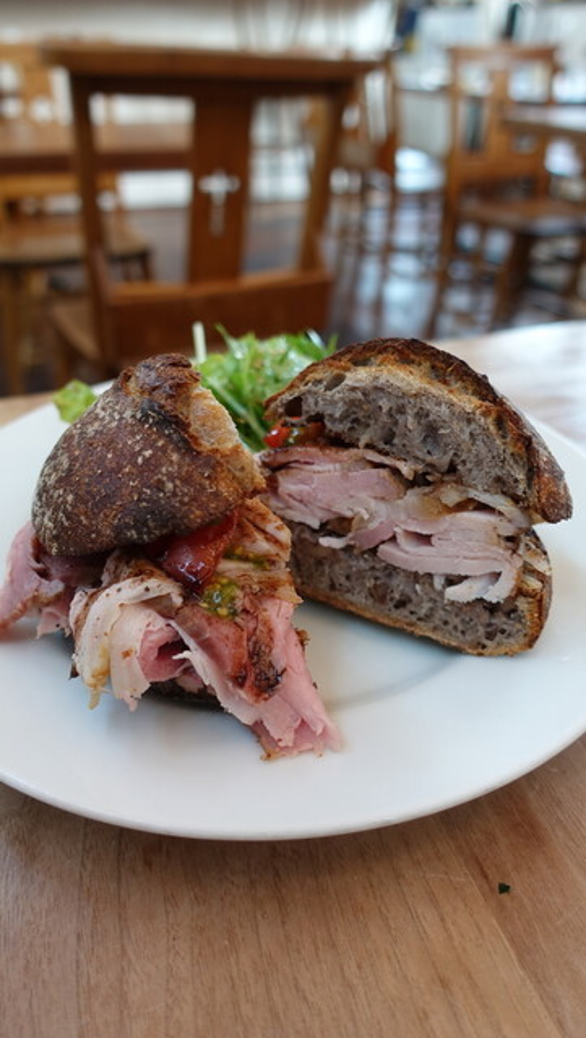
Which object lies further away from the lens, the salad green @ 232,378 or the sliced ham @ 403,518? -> I'd go with the salad green.
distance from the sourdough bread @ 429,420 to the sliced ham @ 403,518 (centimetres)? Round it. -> Best guess: 4 centimetres.
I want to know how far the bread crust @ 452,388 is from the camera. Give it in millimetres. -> It's about 370 millimetres away.
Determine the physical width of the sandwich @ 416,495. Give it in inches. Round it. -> The sandwich @ 416,495: about 5 inches.
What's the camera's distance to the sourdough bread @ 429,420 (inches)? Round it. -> About 15 inches.
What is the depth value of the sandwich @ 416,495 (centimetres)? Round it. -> Roughly 39 centimetres from the viewpoint.
